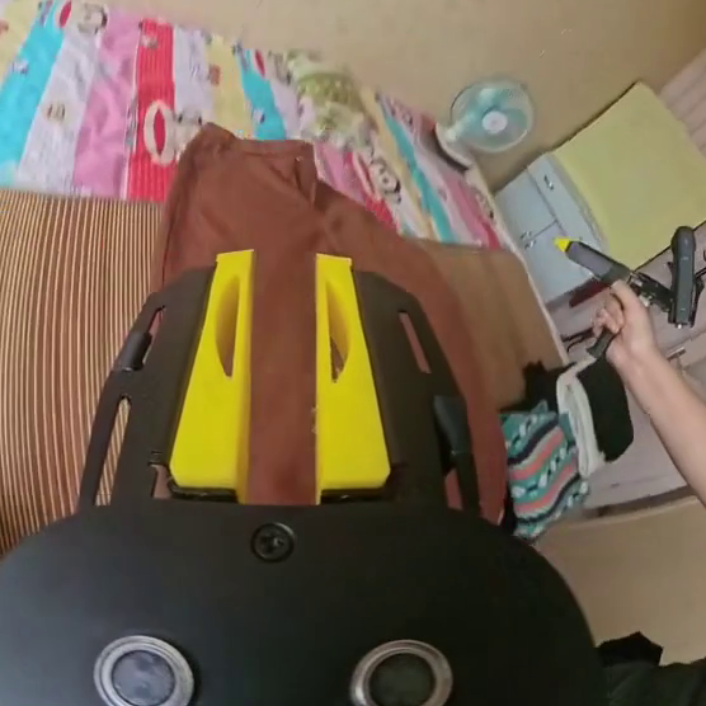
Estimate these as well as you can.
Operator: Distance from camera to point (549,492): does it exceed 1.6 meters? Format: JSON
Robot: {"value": false}
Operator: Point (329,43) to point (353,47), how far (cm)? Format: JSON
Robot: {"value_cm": 14.1}
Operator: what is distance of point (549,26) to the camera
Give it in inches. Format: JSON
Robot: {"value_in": 56.5}
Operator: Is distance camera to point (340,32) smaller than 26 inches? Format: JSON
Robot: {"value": false}
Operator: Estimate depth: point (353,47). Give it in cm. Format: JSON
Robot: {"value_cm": 138.9}
